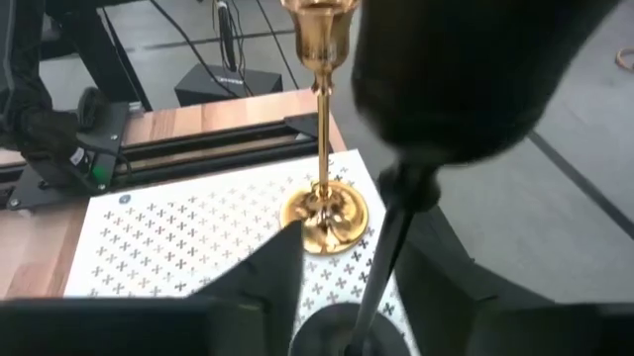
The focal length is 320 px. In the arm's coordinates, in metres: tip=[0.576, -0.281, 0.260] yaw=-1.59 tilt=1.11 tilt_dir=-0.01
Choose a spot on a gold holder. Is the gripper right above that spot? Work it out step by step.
Gold holder: at (329, 206)
Going straight down, the gripper lands at: (338, 327)
Error right in the image ≈ -0.004 m
Error up in the image ≈ 0.083 m
Image right, in the arm's axes = (cos(yaw), sin(yaw)) = (cos(-1.59), sin(-1.59)) = (-0.019, -1.000)
Image up, in the arm's axes = (-sin(yaw), cos(yaw)) = (1.000, -0.019)
Move = error right * image right + error up * image up = -0.004 * (-0.019, -1.000) + 0.083 * (1.000, -0.019) = (0.083, 0.002) m
Target = tip + move = (0.576, -0.281) + (0.083, 0.002) = (0.659, -0.279) m
Length of the move = sqrt(0.083^2 + 0.002^2) = 0.083 m
Lined up (within 0.02 m)? 0.083 >= 0.02, so no
